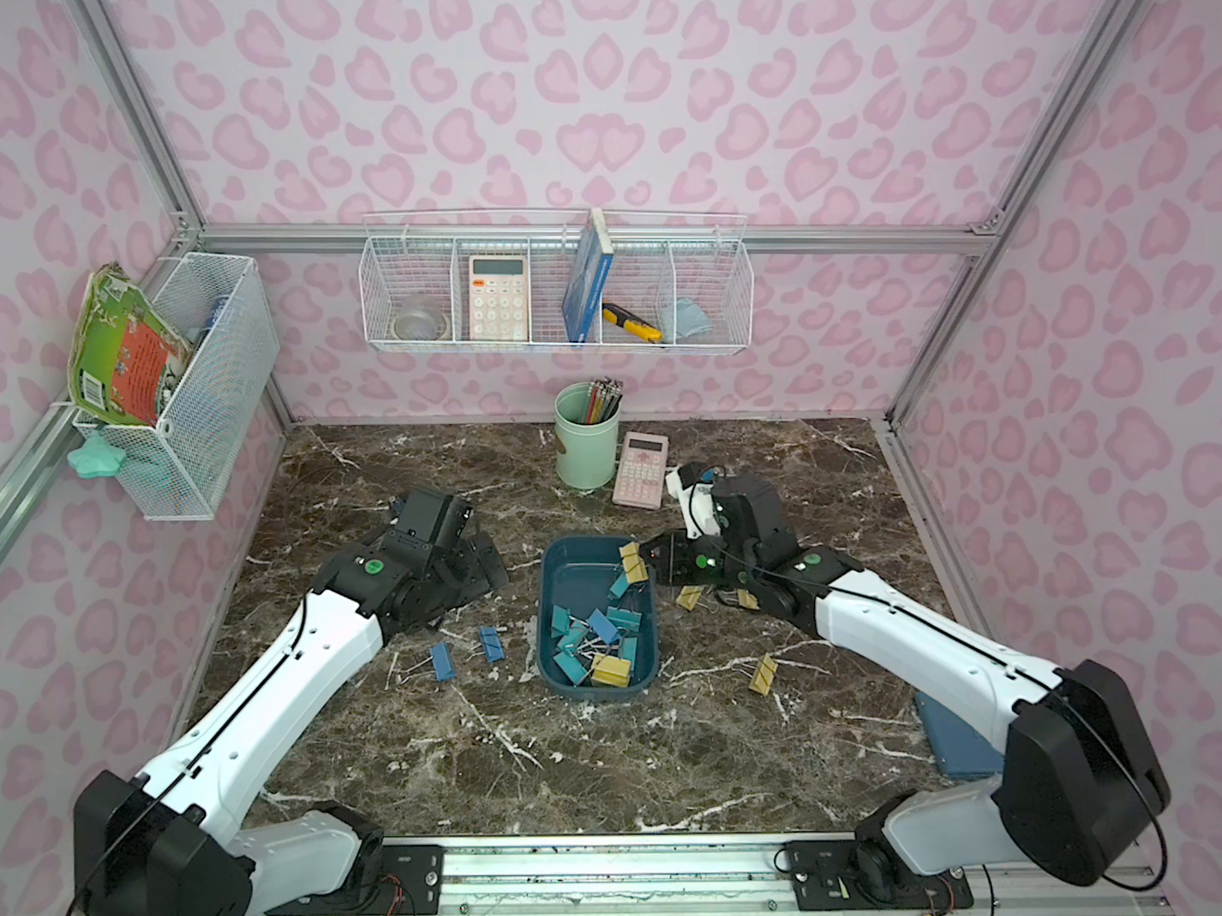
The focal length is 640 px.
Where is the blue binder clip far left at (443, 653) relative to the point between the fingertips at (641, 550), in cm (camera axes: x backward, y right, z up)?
-7.4, -27.5, -15.7
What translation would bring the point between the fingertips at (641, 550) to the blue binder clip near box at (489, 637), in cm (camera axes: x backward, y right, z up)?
-9.4, -21.0, -13.8
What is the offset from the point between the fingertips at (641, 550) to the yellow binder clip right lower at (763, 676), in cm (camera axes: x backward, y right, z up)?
-4.6, 17.6, -18.1
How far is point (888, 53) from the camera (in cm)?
81.1
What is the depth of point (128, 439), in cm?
70.6
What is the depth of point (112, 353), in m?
0.734
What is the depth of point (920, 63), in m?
0.819
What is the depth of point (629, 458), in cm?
114.7
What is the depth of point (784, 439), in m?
1.206
